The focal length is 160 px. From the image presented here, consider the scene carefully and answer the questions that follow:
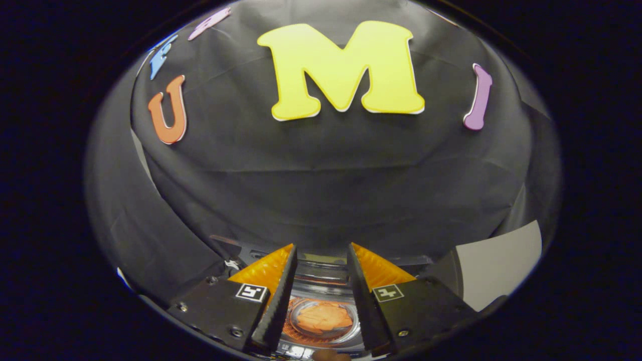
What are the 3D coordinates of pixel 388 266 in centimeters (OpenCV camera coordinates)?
(4.7, 7.2, 9.8)

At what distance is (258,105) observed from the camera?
334 mm

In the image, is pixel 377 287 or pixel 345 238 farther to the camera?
pixel 345 238

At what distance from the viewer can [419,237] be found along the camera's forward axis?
69.3 cm

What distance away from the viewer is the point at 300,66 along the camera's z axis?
265mm

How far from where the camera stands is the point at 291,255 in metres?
0.12

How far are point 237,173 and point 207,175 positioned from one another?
0.16 m

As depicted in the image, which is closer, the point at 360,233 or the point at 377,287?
the point at 377,287

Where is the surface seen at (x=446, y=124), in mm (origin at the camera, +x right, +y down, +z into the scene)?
(341, -187, 329)

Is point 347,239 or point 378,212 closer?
point 378,212

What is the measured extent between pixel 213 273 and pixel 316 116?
1.30m

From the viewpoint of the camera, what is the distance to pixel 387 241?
725 millimetres

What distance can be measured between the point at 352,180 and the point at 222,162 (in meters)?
0.43

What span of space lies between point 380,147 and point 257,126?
334 mm

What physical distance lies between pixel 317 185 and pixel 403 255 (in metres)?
0.81

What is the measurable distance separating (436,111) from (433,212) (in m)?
0.47

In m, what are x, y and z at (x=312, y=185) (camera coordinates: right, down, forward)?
(-0.040, 0.010, 0.498)

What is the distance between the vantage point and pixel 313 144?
0.41 m

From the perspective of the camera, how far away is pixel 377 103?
1.045 ft

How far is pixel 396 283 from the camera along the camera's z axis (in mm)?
73

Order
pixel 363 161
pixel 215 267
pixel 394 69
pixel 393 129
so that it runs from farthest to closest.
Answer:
pixel 215 267, pixel 363 161, pixel 393 129, pixel 394 69

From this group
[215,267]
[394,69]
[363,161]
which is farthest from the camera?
[215,267]

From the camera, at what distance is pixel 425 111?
31.7 centimetres
